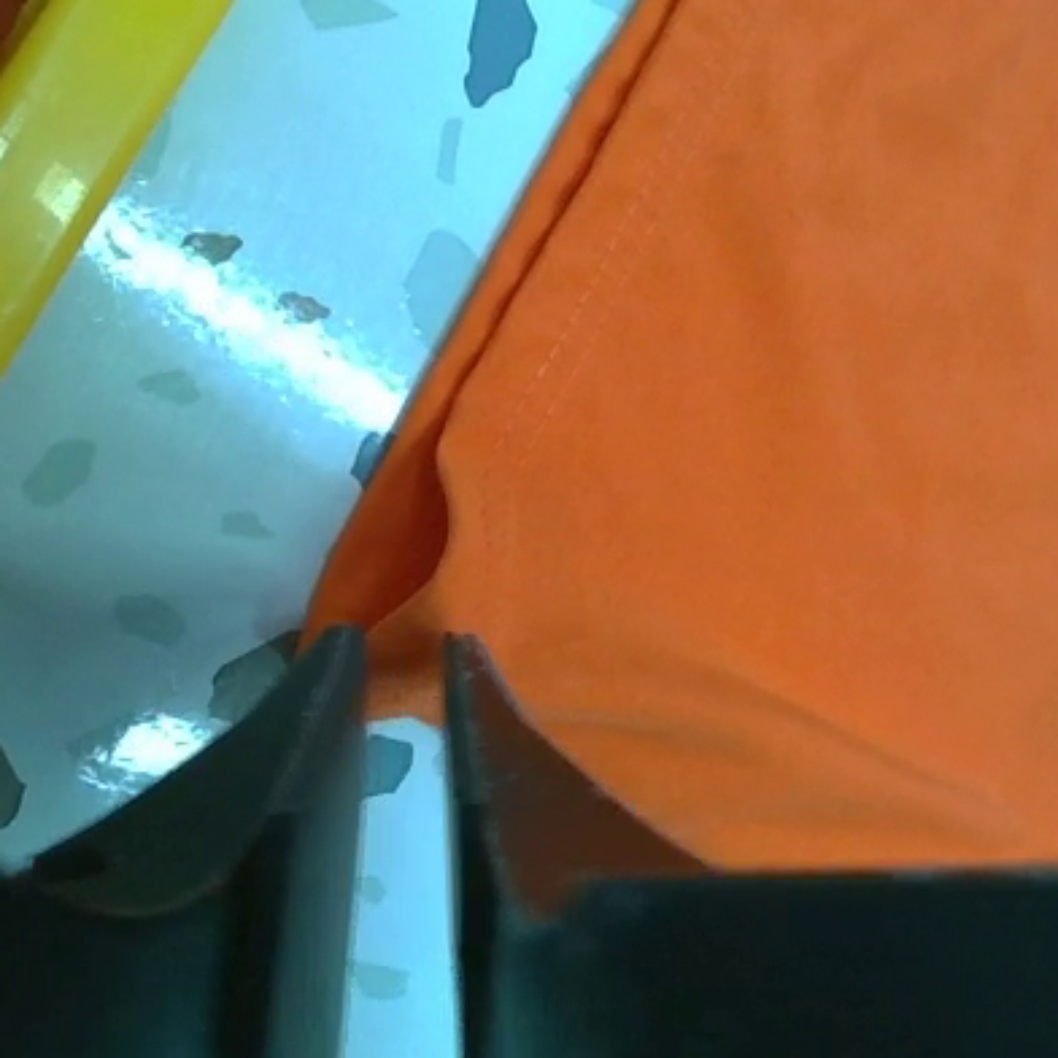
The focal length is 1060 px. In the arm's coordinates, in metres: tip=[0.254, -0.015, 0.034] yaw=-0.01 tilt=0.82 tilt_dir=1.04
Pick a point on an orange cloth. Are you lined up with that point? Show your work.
Orange cloth: pixel (848, 457)
Spot straight below the gripper: (330, 606)
Gap right in the image ≈ 0.118 m
Gap up in the image ≈ 0.017 m
Image right, in the arm's axes = (cos(yaw), sin(yaw)) = (cos(-0.01), sin(-0.01)) = (1.000, -0.010)
Image up, in the arm's axes = (-sin(yaw), cos(yaw)) = (0.010, 1.000)
Move = gap right × image right + gap up × image up = 0.118 × (1.000, -0.010) + 0.017 × (0.010, 1.000) = (0.118, 0.016) m
New position = tip + move = (0.254, -0.015) + (0.118, 0.016) = (0.372, 0.001) m
Distance to move = √(0.118² + 0.016²) = 0.119 m
Lined up (within 0.02 m)? 0.119 ≥ 0.02, so no
